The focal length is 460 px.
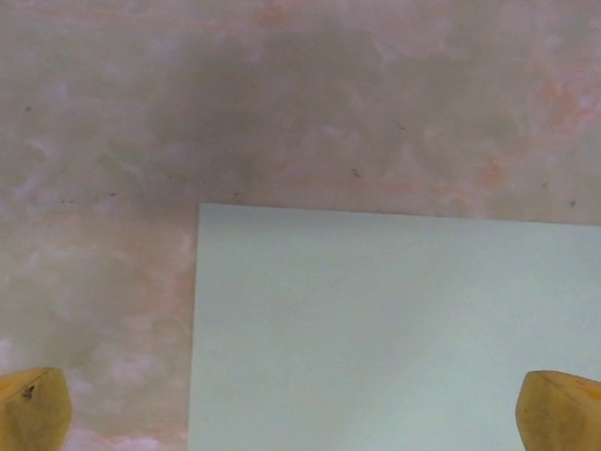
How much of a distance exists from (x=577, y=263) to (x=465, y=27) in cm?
12.3

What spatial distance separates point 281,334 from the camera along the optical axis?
193mm

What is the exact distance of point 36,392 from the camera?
0.082 m

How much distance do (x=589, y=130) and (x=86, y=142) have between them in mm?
231

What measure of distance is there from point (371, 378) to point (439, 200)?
8.5cm

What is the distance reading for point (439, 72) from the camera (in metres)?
0.210

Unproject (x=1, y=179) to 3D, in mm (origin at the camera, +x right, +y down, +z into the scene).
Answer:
(-118, -18, 176)

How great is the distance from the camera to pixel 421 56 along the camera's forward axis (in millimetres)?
209

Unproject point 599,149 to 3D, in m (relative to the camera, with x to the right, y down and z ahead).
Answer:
(0.145, -0.037, 0.224)

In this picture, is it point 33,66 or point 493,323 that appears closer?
point 33,66

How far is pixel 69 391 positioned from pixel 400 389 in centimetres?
13.8

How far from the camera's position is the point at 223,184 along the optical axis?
0.628 ft

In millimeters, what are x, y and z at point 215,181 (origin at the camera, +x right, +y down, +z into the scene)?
(-36, -18, 191)

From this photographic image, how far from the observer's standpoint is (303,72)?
0.653ft

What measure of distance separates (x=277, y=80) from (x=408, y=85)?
6.0 centimetres

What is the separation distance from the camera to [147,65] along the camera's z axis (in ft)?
0.615

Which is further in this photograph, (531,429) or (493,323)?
(493,323)

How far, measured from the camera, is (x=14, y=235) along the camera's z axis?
6.93 inches

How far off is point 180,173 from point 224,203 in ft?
0.073

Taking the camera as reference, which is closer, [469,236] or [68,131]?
[68,131]

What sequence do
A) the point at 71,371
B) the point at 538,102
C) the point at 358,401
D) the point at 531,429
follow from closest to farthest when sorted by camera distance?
the point at 531,429, the point at 71,371, the point at 358,401, the point at 538,102

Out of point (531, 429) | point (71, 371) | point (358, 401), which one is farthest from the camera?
point (358, 401)

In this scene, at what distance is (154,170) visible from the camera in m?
0.186
